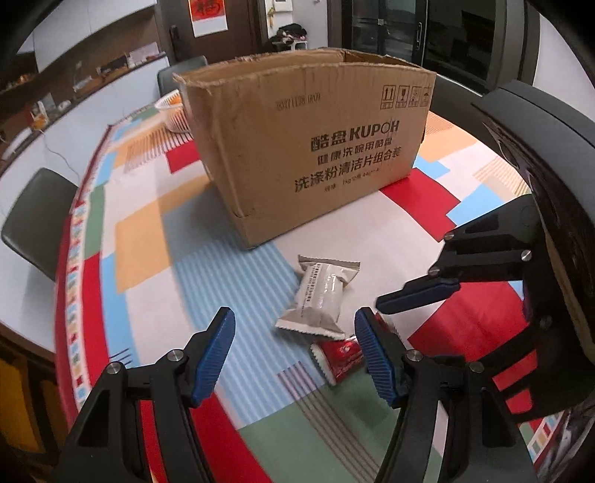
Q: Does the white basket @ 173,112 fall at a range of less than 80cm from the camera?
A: yes
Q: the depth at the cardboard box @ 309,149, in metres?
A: about 0.157m
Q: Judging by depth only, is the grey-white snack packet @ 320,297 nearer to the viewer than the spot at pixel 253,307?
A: yes
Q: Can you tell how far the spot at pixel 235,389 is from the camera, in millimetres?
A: about 144mm
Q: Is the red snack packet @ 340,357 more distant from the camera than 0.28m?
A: no
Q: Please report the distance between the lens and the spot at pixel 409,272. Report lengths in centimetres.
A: about 19.3cm
